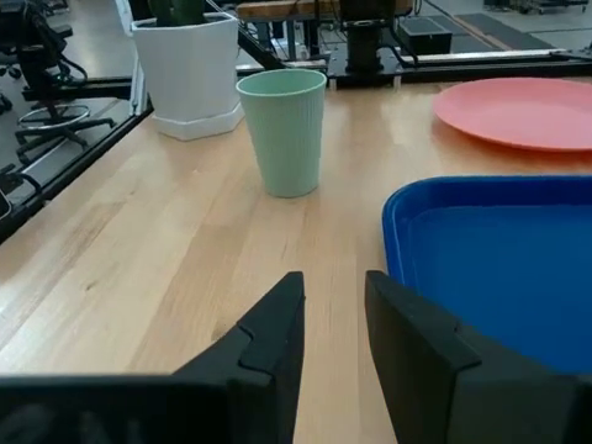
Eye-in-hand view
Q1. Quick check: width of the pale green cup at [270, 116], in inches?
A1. 2.5 inches

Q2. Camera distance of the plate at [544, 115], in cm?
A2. 51.5 centimeters

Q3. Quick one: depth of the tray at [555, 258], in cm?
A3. 29.4 centimeters

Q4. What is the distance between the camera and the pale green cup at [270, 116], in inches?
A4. 13.3 inches

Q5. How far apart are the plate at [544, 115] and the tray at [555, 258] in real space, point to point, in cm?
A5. 30.4 centimeters

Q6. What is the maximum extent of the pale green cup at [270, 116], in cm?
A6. 12.4 centimeters

